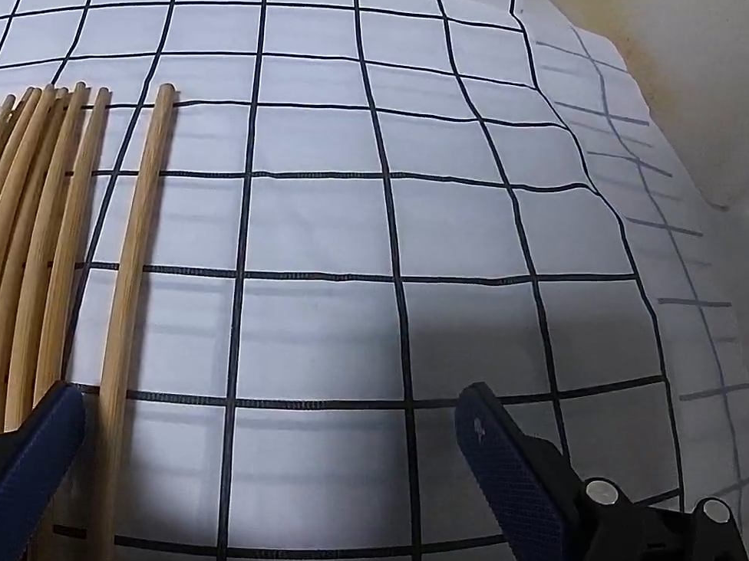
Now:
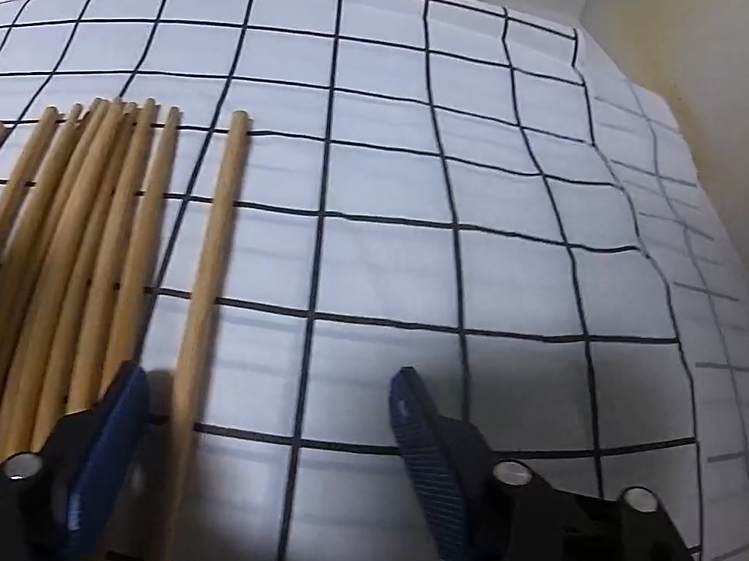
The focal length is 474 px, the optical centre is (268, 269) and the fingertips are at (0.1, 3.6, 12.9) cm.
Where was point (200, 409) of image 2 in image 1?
[134, 376]
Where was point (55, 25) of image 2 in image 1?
out of view
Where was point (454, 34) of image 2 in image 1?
out of view
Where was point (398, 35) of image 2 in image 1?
out of view
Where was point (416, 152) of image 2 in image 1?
[346, 108]
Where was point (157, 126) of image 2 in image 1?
[87, 107]
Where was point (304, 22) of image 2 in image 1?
out of view
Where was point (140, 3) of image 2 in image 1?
out of view
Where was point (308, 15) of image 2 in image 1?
out of view
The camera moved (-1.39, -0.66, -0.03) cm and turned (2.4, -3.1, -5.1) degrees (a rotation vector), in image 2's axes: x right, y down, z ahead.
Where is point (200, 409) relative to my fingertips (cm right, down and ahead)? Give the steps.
Same point in image 1: (134, 376)
Lens distortion: too large to triangulate
Estimated depth ≈ 12.3 cm
Right of the camera ≈ -1.8 cm
Down from the camera ≈ 3.8 cm
Offset = (right, down, depth) - fingertips = (-1.8, 3.8, 12.3) - (0.1, 3.6, 12.9) = (-1.9, 0.2, -0.6) cm
Between the fingers? yes
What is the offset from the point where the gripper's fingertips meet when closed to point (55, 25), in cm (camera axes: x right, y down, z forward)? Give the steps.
Same point in image 1: out of view, so can't triangulate
Estimated depth ≈ 22.4 cm
Right of the camera ≈ -12.1 cm
Down from the camera ≈ -13.9 cm
Offset = (right, down, depth) - fingertips = (-12.1, -13.9, 22.4) - (0.1, 3.6, 12.9) = (-12.2, -17.5, 9.5) cm
Between the fingers? no
